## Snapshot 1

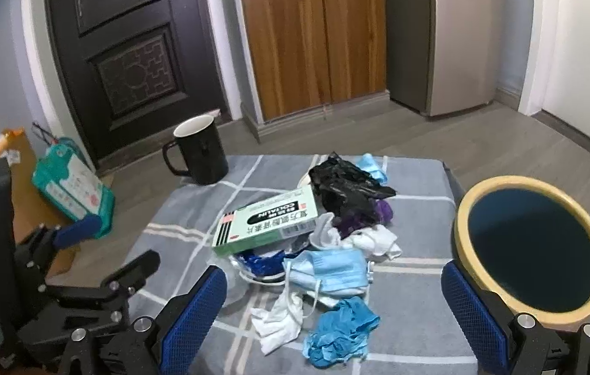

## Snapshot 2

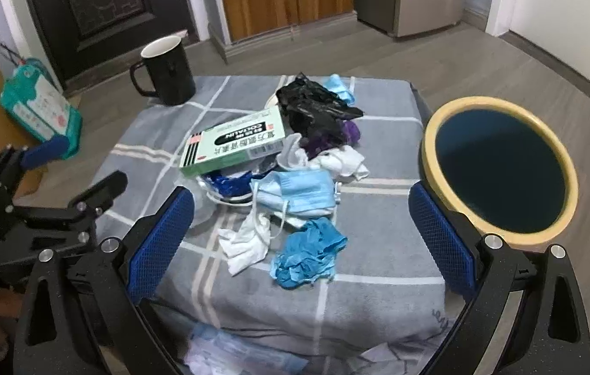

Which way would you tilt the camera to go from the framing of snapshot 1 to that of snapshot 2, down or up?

down

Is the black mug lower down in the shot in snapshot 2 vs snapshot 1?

no

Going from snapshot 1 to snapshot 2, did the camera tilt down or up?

down

